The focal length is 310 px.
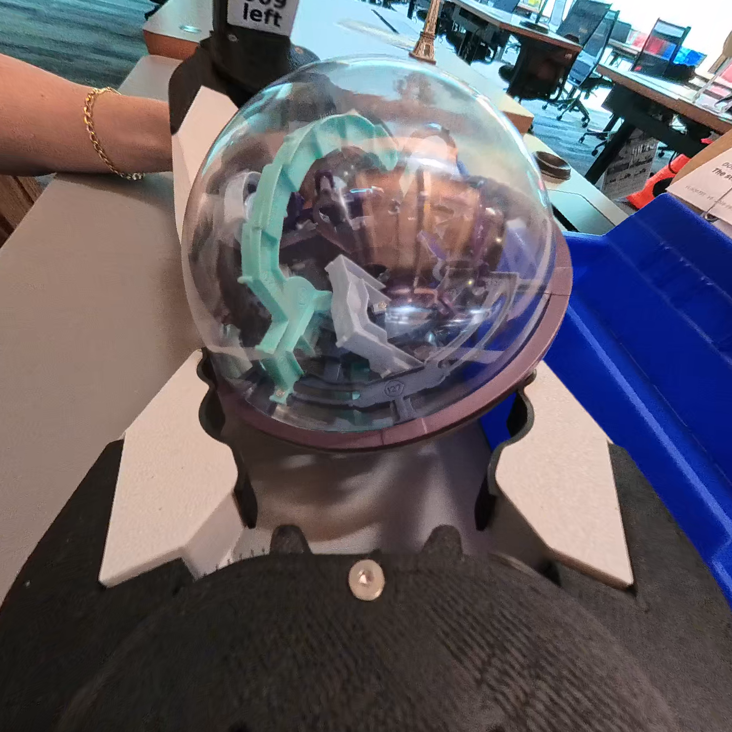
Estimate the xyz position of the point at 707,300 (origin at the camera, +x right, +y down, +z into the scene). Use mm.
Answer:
(268, -52, 241)

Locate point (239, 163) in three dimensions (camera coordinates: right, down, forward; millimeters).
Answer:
(-42, -67, 101)

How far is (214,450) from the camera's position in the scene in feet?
0.251

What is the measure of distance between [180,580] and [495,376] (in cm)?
9.4

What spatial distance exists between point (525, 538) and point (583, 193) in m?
0.668

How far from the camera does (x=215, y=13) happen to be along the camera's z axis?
0.185 m

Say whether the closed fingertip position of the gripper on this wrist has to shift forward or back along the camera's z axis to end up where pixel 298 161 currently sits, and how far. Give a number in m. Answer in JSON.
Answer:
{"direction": "back", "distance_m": 0.056}

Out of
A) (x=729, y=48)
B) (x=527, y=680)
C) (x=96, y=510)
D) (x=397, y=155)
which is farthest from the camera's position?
(x=729, y=48)

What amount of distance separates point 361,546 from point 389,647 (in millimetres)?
123

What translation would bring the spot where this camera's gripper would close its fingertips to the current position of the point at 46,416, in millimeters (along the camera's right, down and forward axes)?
(-164, 41, 6)

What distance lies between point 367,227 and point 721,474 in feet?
1.046

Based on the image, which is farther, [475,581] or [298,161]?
[298,161]

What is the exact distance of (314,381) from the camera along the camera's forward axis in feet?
0.329

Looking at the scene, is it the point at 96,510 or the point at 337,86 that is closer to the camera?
the point at 96,510

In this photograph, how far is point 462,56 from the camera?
10.018ft

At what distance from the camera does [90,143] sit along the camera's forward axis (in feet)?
0.837

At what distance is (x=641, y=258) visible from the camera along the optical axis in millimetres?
284

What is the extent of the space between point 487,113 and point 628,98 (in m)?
2.348

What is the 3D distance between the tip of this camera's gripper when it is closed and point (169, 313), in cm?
14.8

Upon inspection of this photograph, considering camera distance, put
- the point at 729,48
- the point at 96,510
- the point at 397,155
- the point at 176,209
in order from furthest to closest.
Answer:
the point at 729,48
the point at 176,209
the point at 397,155
the point at 96,510

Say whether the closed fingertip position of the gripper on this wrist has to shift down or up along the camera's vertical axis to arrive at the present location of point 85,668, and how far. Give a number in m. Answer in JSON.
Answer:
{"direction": "down", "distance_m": 0.057}

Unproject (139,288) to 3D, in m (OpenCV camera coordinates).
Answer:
(-0.160, -0.055, 0.217)

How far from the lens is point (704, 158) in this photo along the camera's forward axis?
27.1 centimetres

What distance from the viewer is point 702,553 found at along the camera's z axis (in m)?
0.091

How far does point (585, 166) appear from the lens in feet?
10.266

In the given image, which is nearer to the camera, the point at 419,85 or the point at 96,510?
the point at 96,510

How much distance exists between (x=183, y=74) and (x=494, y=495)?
0.243m
